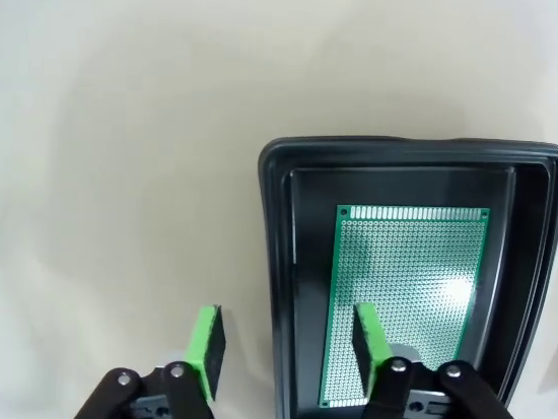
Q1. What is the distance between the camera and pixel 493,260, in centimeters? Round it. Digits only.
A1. 17

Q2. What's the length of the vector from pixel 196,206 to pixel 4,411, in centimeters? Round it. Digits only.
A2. 24

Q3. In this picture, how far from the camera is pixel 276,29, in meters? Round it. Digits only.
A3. 0.14

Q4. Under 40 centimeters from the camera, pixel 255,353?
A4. Yes

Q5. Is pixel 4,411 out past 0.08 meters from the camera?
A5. Yes

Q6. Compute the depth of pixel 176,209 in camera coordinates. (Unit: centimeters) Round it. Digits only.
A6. 16

